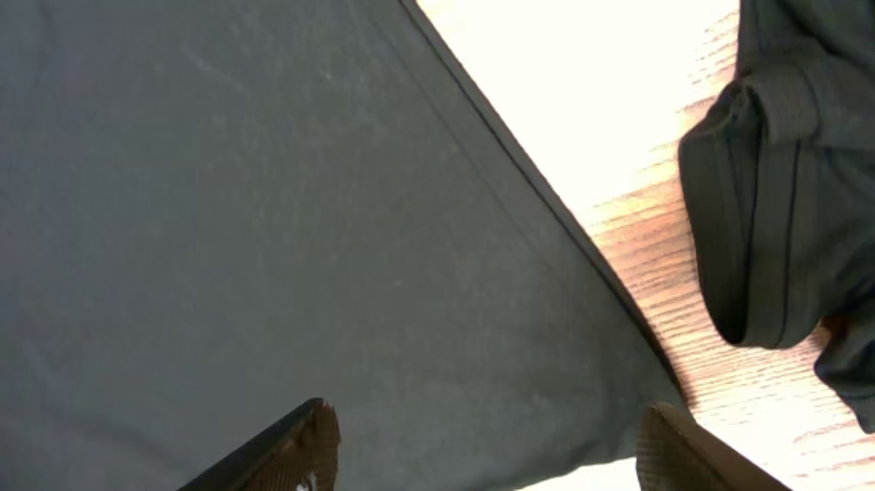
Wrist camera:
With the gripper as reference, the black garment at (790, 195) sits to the right.
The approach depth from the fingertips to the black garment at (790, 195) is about 12.7cm.
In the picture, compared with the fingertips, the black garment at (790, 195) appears higher.
